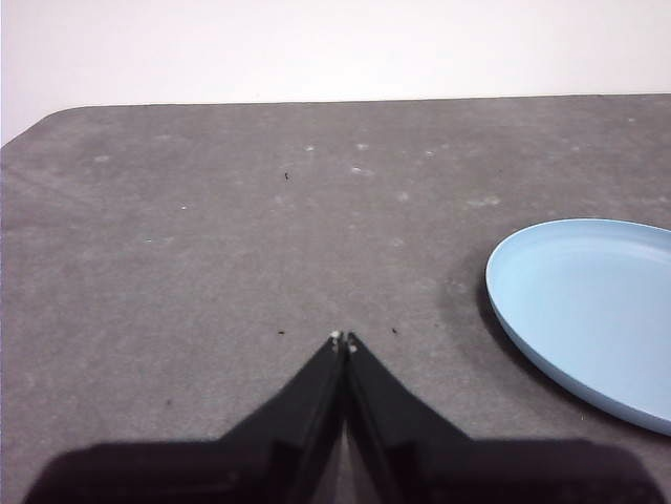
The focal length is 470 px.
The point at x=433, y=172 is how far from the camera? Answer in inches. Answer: I'd say 20.8 in.
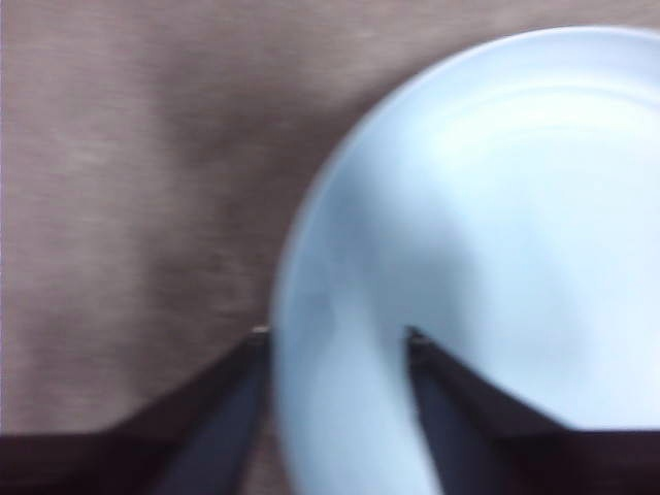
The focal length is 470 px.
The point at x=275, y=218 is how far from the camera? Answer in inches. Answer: I'd say 7.1 in.
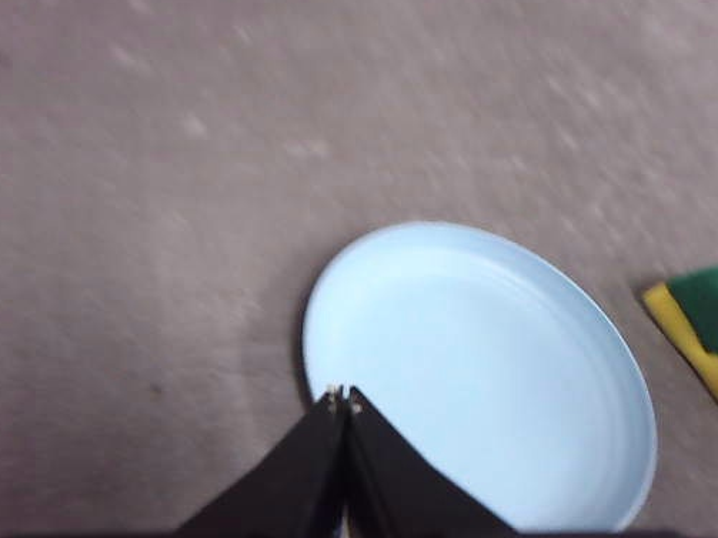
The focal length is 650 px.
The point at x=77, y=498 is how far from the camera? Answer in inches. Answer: I'd say 10.8 in.
